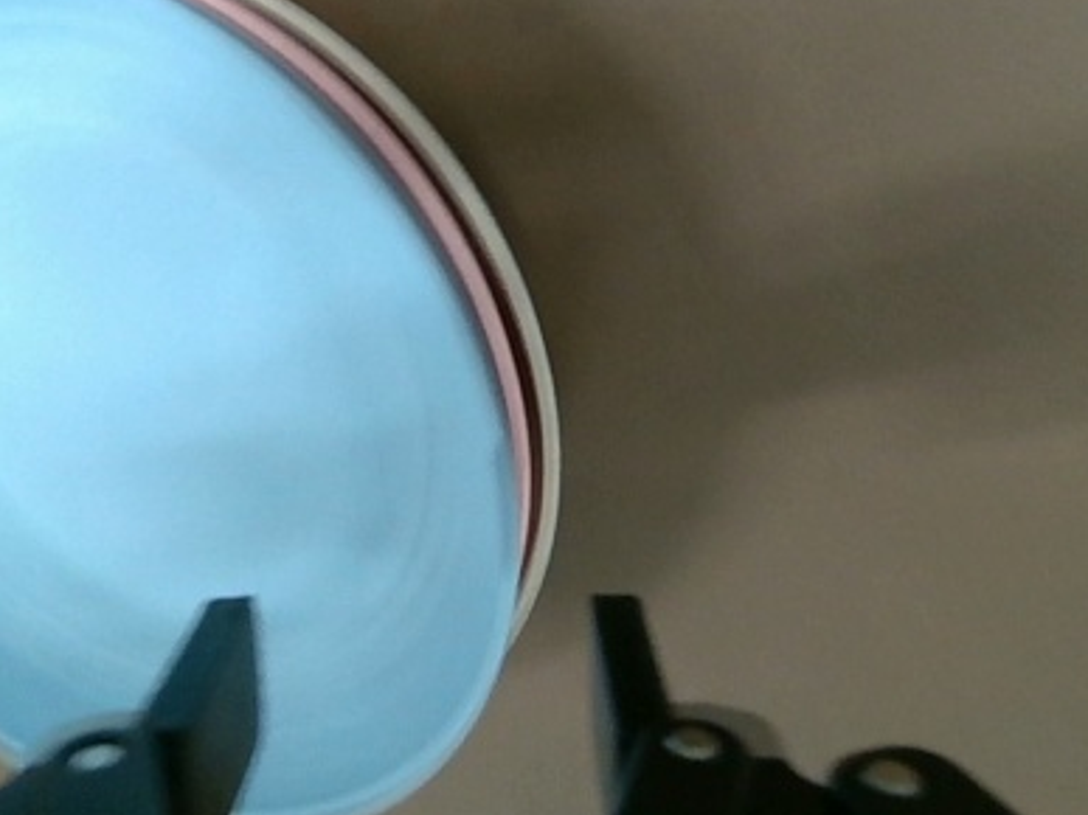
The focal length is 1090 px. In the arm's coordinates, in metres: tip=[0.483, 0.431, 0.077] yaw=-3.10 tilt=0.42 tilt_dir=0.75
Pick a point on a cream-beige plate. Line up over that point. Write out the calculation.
Cream-beige plate: pixel (541, 392)
Spot straight below the gripper: (498, 510)
Gap right in the picture ≈ 0.003 m
Gap up in the picture ≈ 0.016 m
Picture right, in the arm's axes = (cos(yaw), sin(yaw)) = (cos(-3.10), sin(-3.10)) = (-0.999, -0.042)
Picture up, in the arm's axes = (-sin(yaw), cos(yaw)) = (0.042, -0.999)
Move = gap right × picture right + gap up × picture up = 0.003 × (-0.999, -0.042) + 0.016 × (0.042, -0.999) = (-0.002, -0.016) m
Target = tip + move = (0.483, 0.431) + (-0.002, -0.016) = (0.481, 0.415) m
Distance to move = √((-0.002)² + (-0.016)²) = 0.016 m
Lined up already (within 0.02 m)? 0.016 < 0.02, so yes
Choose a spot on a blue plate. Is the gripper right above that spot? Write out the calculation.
Blue plate: pixel (96, 392)
Spot straight below the gripper: (498, 510)
Gap right in the picture ≈ -0.104 m
Gap up in the picture ≈ -0.006 m, after correcting for the viewing angle (in raw pixels, the point is above the landing spot)
Picture right, in the arm's axes = (cos(yaw), sin(yaw)) = (cos(-3.10), sin(-3.10)) = (-0.999, -0.042)
Picture up, in the arm's axes = (-sin(yaw), cos(yaw)) = (0.042, -0.999)
Move = gap right × picture right + gap up × picture up = -0.104 × (-0.999, -0.042) + (-0.006) × (0.042, -0.999) = (0.104, 0.010) m
Target = tip + move = (0.483, 0.431) + (0.104, 0.010) = (0.587, 0.441) m
Distance to move = √(0.104² + 0.010²) = 0.104 m
Lined up (within 0.02 m)? 0.104 ≥ 0.02, so no
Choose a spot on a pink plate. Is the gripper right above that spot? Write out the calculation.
Pink plate: pixel (406, 181)
Spot straight below the gripper: (498, 510)
Gap right in the picture ≈ -0.020 m
Gap up in the picture ≈ 0.058 m
Picture right, in the arm's axes = (cos(yaw), sin(yaw)) = (cos(-3.10), sin(-3.10)) = (-0.999, -0.042)
Picture up, in the arm's axes = (-sin(yaw), cos(yaw)) = (0.042, -0.999)
Move = gap right × picture right + gap up × picture up = -0.020 × (-0.999, -0.042) + 0.058 × (0.042, -0.999) = (0.022, -0.057) m
Target = tip + move = (0.483, 0.431) + (0.022, -0.057) = (0.505, 0.374) m
Distance to move = √(0.022² + (-0.057)²) = 0.061 m
Lined up (within 0.02 m)? 0.061 ≥ 0.02, so no
